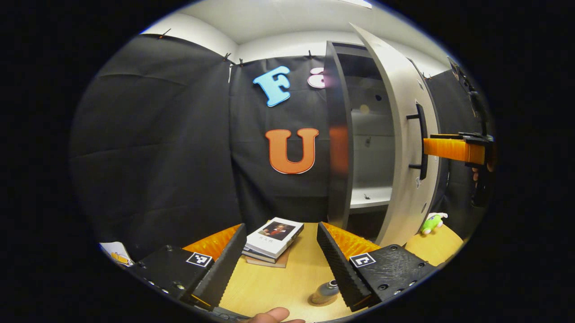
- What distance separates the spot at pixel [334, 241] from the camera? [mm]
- 103 millimetres
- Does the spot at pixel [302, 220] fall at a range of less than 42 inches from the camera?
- yes
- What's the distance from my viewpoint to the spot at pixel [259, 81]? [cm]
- 83.9 centimetres
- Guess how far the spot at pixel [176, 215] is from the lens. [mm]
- 539 millimetres
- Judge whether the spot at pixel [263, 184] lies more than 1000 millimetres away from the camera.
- no
